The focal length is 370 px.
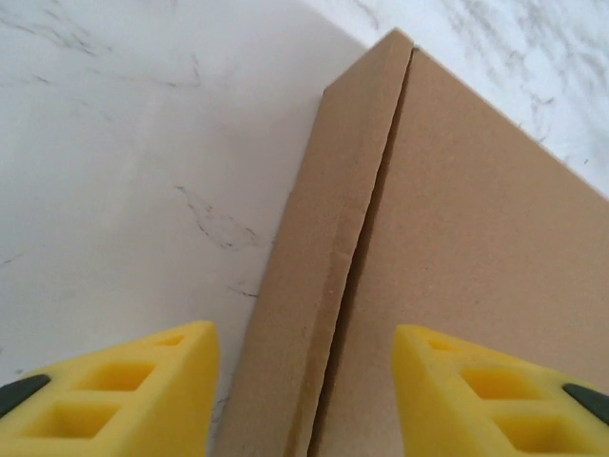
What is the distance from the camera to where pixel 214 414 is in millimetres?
133

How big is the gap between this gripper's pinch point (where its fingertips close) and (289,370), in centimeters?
1.3

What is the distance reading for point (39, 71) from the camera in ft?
0.38

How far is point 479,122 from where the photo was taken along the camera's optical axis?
5.27 inches

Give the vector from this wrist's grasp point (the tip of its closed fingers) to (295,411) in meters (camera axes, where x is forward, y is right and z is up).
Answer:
(-0.002, -0.003, -0.017)

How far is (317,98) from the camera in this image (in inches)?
6.48

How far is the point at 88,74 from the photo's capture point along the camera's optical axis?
12.2 cm

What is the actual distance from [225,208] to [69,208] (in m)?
0.05

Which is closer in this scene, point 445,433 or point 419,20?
point 445,433

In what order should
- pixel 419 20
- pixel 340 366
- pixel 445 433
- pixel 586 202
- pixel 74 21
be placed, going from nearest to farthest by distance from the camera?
pixel 445 433 < pixel 340 366 < pixel 74 21 < pixel 586 202 < pixel 419 20

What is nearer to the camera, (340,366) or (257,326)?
(340,366)

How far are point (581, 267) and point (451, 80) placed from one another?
10.4 centimetres

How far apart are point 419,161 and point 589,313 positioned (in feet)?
0.39

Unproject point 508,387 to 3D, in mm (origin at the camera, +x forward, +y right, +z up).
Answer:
(69, 38, -30)

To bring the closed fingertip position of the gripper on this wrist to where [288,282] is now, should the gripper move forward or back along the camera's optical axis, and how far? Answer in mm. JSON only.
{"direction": "forward", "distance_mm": 27}

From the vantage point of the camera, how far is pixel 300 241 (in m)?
0.12

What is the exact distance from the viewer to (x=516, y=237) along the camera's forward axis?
14.0 cm

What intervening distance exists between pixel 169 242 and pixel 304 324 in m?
0.06

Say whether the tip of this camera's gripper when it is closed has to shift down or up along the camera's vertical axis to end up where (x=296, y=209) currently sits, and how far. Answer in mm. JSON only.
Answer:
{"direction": "up", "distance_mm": 36}

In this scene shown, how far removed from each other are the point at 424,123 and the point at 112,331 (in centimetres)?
12.2

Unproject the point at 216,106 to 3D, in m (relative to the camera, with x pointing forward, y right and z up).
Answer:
(0.142, -0.033, 0.046)

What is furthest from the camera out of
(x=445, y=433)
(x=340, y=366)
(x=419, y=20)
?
(x=419, y=20)

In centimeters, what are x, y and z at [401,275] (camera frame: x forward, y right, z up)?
(11.2, 3.0, -1.5)

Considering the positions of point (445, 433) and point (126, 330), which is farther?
point (126, 330)

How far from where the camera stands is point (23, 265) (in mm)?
110

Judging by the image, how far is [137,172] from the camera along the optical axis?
12.7 cm

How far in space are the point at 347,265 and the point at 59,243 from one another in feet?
0.29
